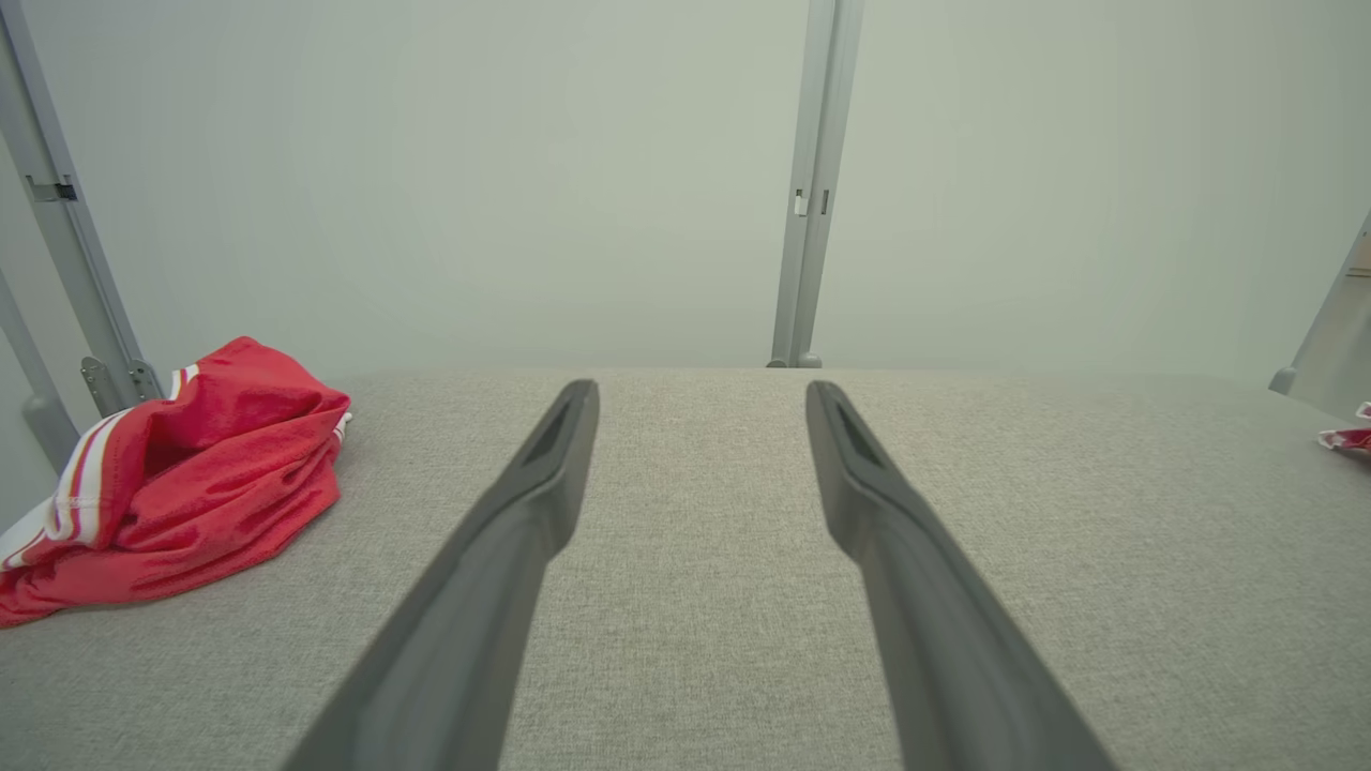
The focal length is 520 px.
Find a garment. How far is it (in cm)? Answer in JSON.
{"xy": [197, 480], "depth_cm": 26.7}
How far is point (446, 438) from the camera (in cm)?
37.9
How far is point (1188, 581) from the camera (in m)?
0.275
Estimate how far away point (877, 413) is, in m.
0.427
